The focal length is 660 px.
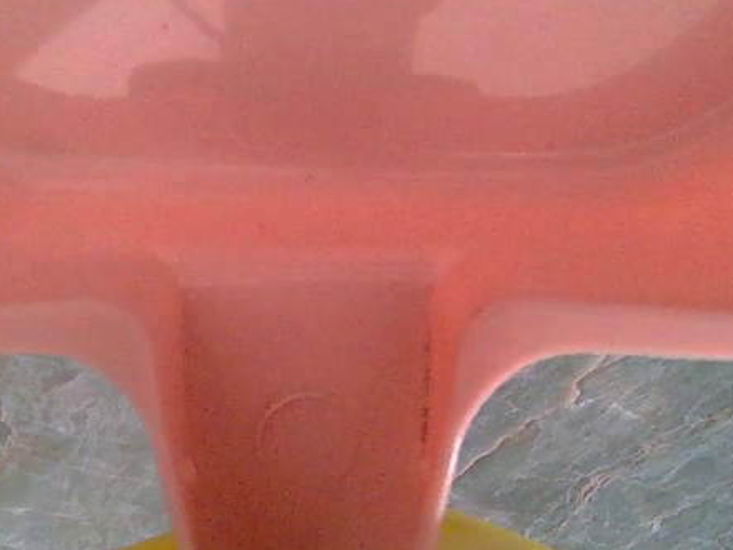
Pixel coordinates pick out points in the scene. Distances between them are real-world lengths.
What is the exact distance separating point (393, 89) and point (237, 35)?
1.9 centimetres

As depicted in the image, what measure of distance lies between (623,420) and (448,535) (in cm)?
9.5

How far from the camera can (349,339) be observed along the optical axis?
0.201 feet

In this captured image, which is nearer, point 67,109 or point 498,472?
point 67,109

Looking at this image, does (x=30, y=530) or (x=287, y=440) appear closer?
(x=287, y=440)

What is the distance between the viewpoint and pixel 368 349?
0.061 meters

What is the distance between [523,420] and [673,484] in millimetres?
52

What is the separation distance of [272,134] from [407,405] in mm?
37

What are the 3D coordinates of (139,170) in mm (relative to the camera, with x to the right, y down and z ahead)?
(-28, -13, 78)

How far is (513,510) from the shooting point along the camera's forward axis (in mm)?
175

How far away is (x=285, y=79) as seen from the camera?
7.7 cm

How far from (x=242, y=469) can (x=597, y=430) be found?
0.117 m

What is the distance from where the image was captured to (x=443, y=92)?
80 millimetres

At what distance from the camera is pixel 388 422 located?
6.2 cm

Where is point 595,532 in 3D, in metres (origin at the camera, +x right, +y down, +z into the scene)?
(0.063, 0.071, 0.186)

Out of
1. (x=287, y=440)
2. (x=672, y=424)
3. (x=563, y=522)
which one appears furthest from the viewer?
(x=563, y=522)

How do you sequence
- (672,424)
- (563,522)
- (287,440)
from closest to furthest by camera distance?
(287,440)
(672,424)
(563,522)

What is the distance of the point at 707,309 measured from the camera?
58 millimetres

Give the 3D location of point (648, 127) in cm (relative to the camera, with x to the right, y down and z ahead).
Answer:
(3.4, -1.8, 8.3)

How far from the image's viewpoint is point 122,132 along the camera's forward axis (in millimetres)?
77

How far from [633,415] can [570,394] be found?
0.73 inches

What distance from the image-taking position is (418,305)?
61 mm
